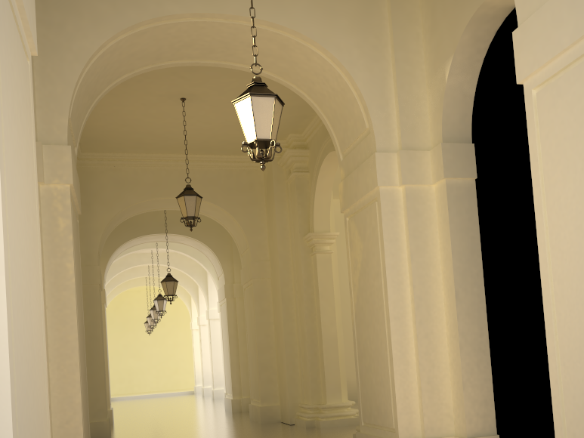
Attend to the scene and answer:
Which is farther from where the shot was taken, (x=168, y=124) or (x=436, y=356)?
(x=168, y=124)

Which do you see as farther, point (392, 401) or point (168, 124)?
point (168, 124)

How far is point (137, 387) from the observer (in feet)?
132

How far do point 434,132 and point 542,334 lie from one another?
2.93 m

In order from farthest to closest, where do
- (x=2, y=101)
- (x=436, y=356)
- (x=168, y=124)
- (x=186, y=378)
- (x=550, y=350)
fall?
(x=186, y=378) > (x=168, y=124) > (x=436, y=356) > (x=550, y=350) > (x=2, y=101)

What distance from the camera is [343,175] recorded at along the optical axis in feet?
31.7

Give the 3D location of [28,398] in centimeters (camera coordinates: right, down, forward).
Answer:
(-129, 87, 320)

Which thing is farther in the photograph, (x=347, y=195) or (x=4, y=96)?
(x=347, y=195)

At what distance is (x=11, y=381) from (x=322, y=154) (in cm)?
1169

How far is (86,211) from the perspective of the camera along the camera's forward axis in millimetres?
15770

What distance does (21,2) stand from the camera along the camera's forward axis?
3933mm

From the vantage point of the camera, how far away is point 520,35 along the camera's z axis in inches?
213

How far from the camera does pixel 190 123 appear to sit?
1446 cm

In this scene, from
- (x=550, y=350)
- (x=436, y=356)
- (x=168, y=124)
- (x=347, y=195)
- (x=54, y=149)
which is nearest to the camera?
(x=550, y=350)

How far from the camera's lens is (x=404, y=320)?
8.03 m

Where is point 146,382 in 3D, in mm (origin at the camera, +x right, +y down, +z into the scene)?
(-9032, 10107, 40512)

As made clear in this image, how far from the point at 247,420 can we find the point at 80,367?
1050 centimetres

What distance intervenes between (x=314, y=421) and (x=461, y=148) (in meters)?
7.93

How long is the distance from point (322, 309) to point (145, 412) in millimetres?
11610

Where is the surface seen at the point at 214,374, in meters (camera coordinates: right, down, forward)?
(-3.43, 6.86, 28.79)

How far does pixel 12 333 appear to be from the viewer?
9.60 feet

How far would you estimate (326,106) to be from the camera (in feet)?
31.3

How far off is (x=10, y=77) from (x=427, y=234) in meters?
5.73
